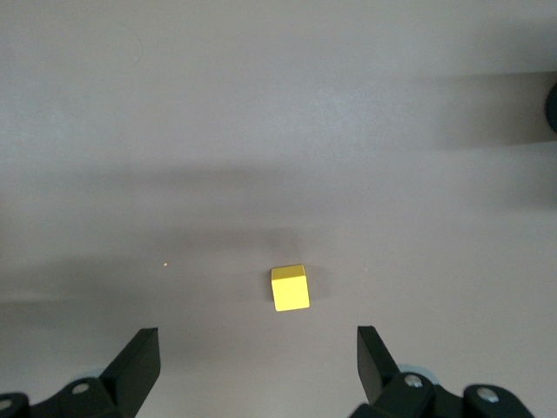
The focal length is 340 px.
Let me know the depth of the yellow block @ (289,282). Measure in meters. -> Roughly 0.479 m
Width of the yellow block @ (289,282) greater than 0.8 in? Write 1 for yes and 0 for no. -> 1
